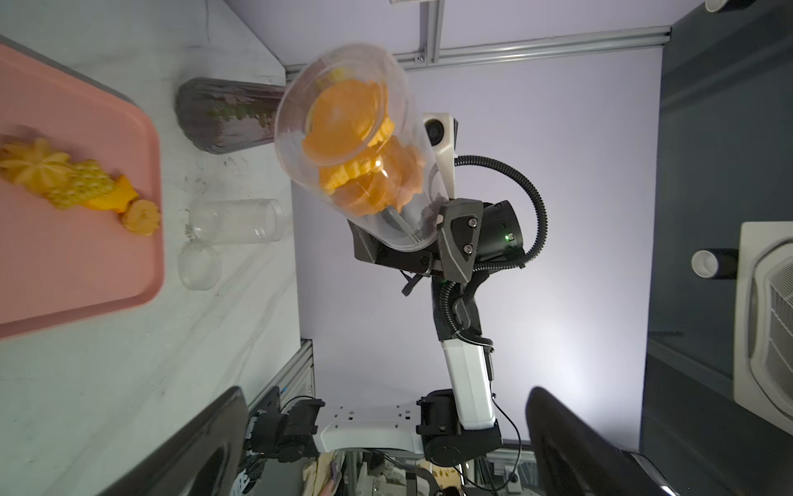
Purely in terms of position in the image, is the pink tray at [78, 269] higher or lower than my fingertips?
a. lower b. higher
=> b. higher
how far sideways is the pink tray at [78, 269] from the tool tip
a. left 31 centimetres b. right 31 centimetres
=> a. left 31 centimetres
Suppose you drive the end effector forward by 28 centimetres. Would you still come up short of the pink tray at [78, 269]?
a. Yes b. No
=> b. No
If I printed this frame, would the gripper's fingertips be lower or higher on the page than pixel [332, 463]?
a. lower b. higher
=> b. higher
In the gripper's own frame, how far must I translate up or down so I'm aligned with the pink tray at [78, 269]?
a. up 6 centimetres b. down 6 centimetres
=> b. down 6 centimetres
